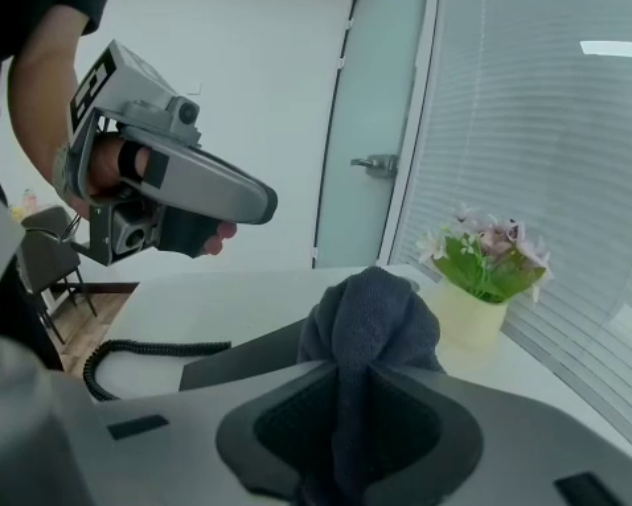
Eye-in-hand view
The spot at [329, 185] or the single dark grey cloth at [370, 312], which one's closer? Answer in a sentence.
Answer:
For the single dark grey cloth at [370, 312] versus the spot at [329, 185], closer to the camera is the single dark grey cloth at [370, 312].
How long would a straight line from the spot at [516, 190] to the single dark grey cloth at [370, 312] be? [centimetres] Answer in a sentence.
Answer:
The distance of the spot at [516, 190] from the single dark grey cloth at [370, 312] is about 37.5 centimetres.
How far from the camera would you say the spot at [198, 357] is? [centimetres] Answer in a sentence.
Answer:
Looking through the camera, the spot at [198, 357] is about 19.3 centimetres away.
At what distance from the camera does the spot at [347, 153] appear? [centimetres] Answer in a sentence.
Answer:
The spot at [347, 153] sits 97.6 centimetres from the camera.
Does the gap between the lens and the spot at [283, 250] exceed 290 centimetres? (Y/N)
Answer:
N.
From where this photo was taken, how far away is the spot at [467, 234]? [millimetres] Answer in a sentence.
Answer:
The z-distance from the camera to the spot at [467, 234] is 228 millimetres.
